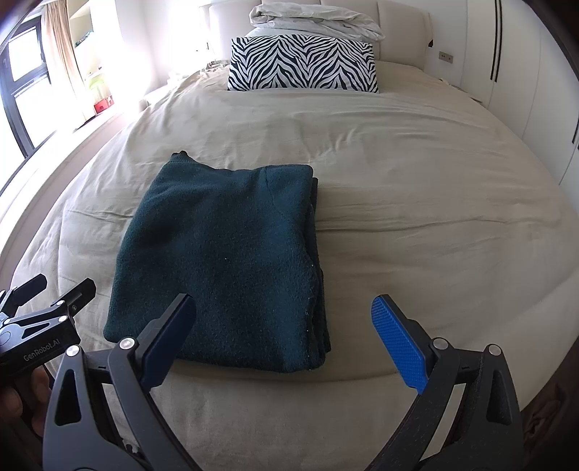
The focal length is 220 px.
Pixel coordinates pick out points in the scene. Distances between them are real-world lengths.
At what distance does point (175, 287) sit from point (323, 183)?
0.710ft

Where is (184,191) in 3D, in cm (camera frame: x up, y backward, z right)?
(6.0, -27.1, -13.0)

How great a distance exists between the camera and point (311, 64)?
67.4 cm

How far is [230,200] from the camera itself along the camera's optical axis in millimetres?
256

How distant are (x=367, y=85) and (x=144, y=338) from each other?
3.047 feet

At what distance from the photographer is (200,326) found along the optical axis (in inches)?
6.22

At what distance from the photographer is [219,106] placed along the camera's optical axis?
0.538 m

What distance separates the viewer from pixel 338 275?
20.8cm

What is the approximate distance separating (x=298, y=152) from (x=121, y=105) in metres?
2.043

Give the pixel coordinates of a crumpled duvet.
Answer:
[315, 18]

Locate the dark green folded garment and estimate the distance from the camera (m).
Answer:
(224, 261), 0.199 m

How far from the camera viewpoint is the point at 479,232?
8.44 inches

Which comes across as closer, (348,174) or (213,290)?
(213,290)

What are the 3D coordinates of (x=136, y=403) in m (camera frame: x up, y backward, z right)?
(-0.043, -0.038, -0.039)

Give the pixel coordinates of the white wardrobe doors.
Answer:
(513, 73)

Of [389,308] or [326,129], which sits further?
[326,129]

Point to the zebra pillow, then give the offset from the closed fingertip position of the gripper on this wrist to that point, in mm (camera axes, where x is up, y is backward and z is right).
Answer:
(304, 65), offset (688, -549, 73)

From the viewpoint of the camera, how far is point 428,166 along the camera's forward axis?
0.310 m

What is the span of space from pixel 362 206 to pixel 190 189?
216mm

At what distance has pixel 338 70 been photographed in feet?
2.193

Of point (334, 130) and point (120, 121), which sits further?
point (120, 121)
